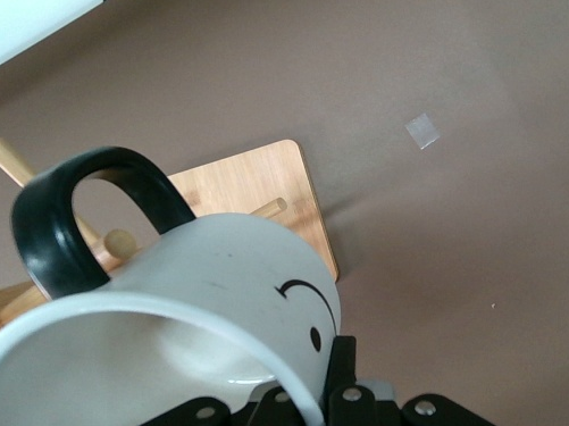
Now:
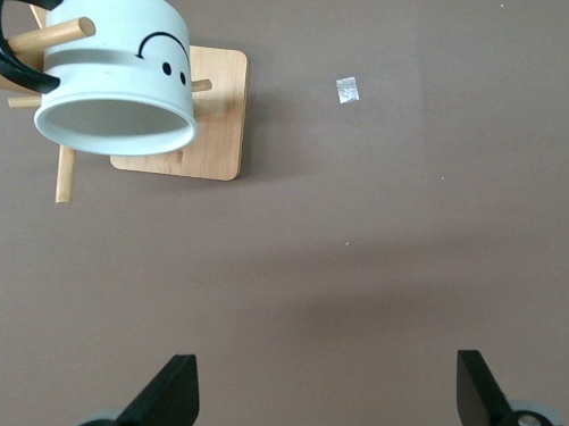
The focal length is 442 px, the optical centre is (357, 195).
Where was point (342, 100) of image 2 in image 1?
[421, 145]
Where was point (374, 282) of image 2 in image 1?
[544, 339]
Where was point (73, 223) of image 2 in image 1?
hidden
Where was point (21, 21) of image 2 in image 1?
hidden
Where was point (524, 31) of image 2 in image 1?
out of view
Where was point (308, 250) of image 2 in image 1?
[450, 330]
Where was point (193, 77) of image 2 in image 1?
[247, 188]
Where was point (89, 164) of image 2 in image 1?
hidden
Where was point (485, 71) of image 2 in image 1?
out of view
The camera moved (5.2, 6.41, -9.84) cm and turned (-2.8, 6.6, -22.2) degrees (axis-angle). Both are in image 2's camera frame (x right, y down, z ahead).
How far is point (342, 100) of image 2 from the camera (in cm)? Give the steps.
In image 1: (421, 145)
Lens distortion: small
Without the rotation = (421, 145) rotated by (2.8, -6.6, 22.2) degrees = (389, 142)
Disparity in x = 389 - 342 = 47 px
Pixels from centre = 389 - 357 = 32 px
Depth = (focal length · move right - pixels from centre · move ahead) / disparity = (442 · 5.2 - 32 · (-9.84)) / 47 = (2298.4 - (-314.88)) / 47 = 2613.28 / 47 = 55.6 cm
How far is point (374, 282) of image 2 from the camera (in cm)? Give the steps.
In image 1: (544, 339)
Lens distortion: small
Without the rotation = (544, 339) rotated by (2.8, -6.6, 22.2) degrees = (425, 359)
Disparity in y = 359 - 282 = 77 px
Pixels from centre = 359 - 195 = 164 px
Depth = (focal length · move down - pixels from centre · move ahead) / disparity = (442 · 6.41 - 164 · (-9.84)) / 77 = (2833.22 - (-1613.76)) / 77 = 4446.98 / 77 = 57.8 cm
